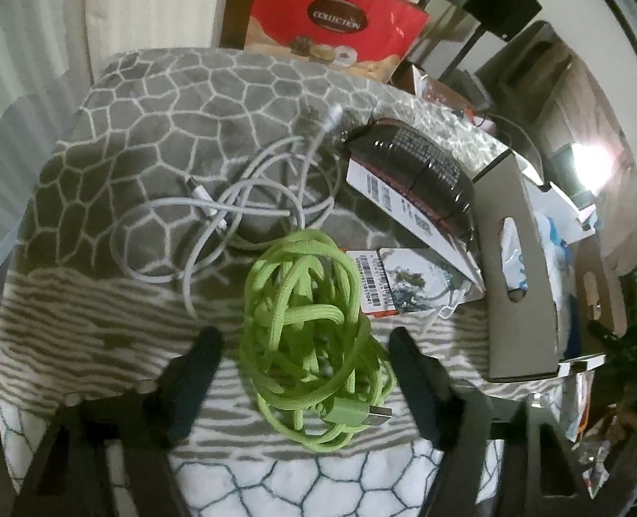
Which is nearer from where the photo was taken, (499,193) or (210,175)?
(210,175)

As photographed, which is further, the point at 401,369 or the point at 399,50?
the point at 399,50

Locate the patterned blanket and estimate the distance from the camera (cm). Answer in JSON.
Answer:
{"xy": [172, 117], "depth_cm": 16.3}

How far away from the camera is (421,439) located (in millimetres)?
138

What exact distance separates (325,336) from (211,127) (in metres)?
0.156

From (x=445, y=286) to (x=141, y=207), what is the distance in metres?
0.199

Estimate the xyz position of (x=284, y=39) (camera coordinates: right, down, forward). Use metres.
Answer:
(-0.060, -0.434, 0.425)

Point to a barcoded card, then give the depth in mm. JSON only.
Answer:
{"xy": [402, 279], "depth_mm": 168}

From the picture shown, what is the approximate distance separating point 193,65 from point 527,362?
35.1 cm

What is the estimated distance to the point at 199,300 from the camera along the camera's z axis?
0.432ft

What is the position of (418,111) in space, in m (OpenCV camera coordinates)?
(0.108, -0.156, 0.256)

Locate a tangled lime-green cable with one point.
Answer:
(312, 329)

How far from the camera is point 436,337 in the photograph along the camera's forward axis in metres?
0.167

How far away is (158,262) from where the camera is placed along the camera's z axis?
0.131 metres

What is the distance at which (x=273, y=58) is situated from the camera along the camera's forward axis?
217mm

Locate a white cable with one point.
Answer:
(235, 212)

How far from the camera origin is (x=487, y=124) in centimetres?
64.1

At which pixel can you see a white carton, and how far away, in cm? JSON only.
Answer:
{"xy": [523, 329], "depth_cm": 15.1}

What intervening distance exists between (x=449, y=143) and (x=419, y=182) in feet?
0.444

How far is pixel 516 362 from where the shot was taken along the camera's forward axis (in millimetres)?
149

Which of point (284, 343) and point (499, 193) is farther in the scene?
point (499, 193)

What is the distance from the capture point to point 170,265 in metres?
0.132
